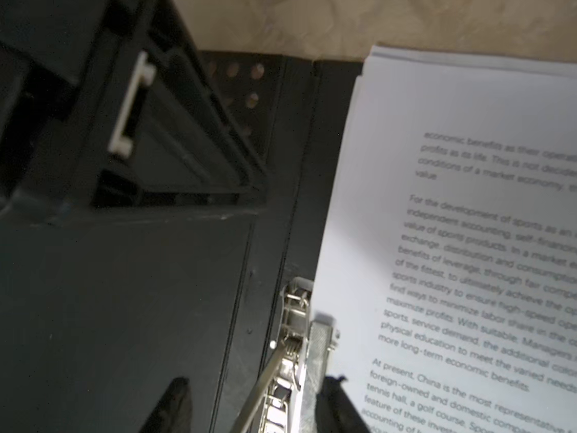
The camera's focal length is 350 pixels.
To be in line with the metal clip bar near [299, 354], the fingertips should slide 25 mm to the right.
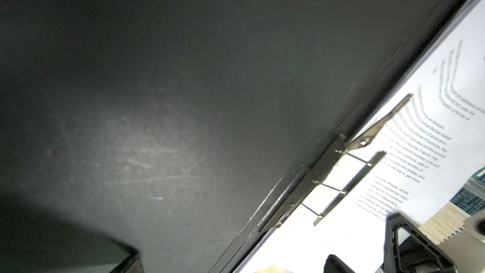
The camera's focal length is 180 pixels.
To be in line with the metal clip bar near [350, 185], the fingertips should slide 94 mm to the right.
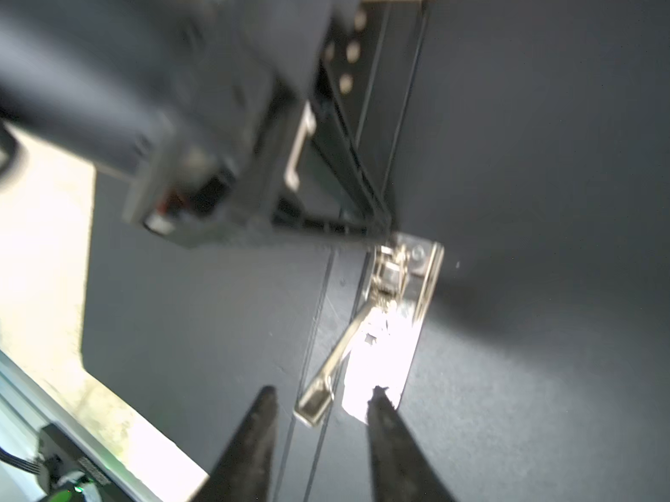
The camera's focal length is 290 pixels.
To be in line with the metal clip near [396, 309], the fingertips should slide 41 mm to the right.
